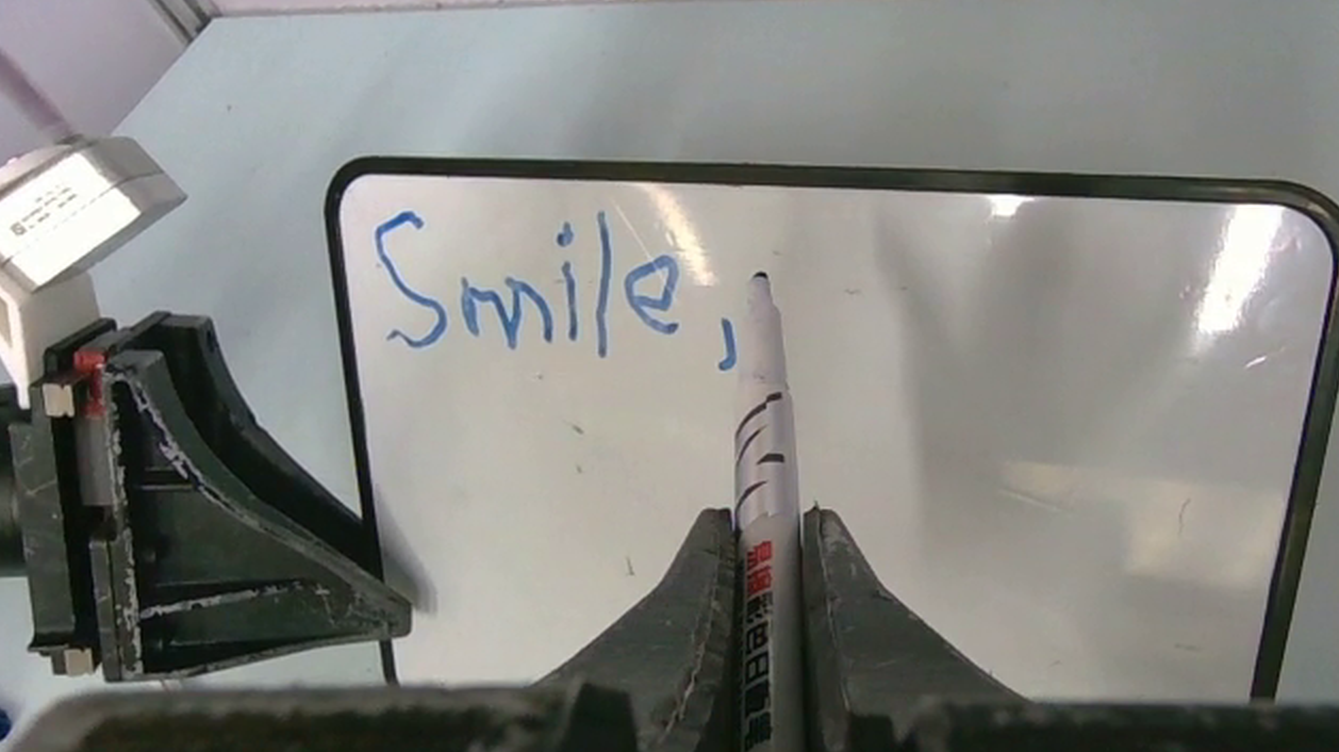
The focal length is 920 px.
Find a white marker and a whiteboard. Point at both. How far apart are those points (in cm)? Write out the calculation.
White marker: at (780, 546), depth ≈ 12.0 cm
Whiteboard: at (1067, 333), depth ≈ 23.7 cm
Difference in the image plane ≈ 8.5 cm
Depth difference = 23.7 - 12.0 = 11.7 cm
Straight-line distance = √(difference in the image plane² + depth difference²) = √(8.5² + 11.7²) = 14.5 cm
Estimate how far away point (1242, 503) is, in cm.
23.5
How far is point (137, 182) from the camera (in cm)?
26.4
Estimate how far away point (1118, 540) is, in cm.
24.7
